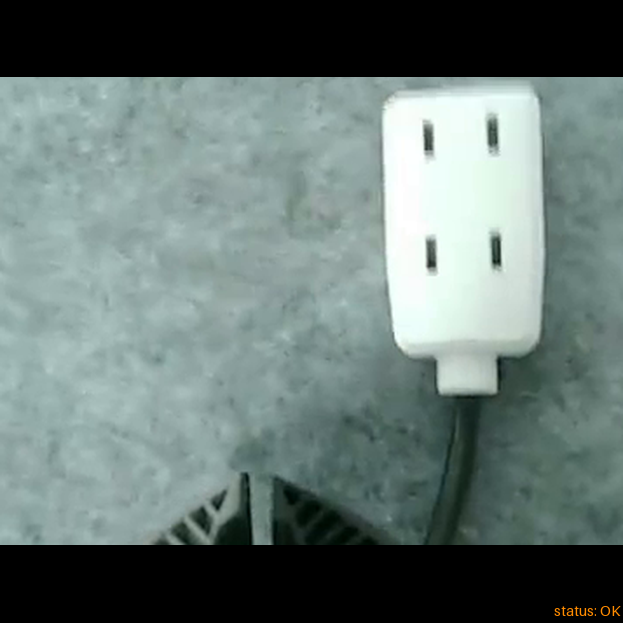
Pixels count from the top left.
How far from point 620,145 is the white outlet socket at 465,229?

49 millimetres

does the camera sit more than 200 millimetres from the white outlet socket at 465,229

no

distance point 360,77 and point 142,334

77 millimetres

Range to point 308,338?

169 millimetres

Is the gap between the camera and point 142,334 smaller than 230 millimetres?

yes

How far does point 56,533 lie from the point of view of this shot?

164 millimetres

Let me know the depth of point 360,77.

184 millimetres

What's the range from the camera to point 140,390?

171 millimetres

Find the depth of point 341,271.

172 millimetres

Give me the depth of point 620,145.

171 millimetres

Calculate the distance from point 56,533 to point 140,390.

34 millimetres

